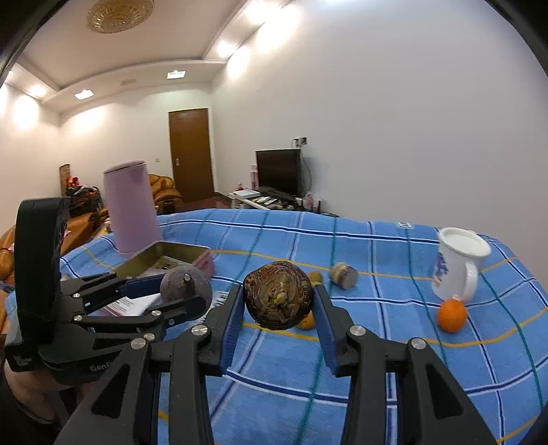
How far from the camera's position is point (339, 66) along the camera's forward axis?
1.17 m

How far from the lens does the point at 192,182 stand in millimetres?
4150

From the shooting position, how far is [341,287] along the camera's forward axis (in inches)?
11.87

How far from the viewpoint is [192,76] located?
10.113 feet

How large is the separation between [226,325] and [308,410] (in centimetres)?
13.9

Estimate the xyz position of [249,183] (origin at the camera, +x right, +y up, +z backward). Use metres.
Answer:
(-0.393, 0.755, -2.975)

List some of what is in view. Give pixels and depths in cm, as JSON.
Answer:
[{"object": "dark brown fruit", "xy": [279, 294], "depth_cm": 10.4}]

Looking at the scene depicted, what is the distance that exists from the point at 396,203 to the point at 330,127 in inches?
31.22

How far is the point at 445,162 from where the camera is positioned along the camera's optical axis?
821 mm

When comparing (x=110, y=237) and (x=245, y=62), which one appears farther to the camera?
(x=245, y=62)

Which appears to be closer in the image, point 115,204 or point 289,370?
point 289,370

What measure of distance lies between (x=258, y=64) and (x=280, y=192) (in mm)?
1772

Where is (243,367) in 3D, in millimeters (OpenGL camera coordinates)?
(-35, -138, -188)

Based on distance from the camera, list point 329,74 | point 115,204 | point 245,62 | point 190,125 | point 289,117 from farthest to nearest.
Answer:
point 190,125, point 245,62, point 289,117, point 329,74, point 115,204

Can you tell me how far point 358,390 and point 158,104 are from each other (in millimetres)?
4871

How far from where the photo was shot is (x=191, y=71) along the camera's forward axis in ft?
9.38

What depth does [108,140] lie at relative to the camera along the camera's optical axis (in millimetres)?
2866

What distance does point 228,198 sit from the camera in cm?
400.7
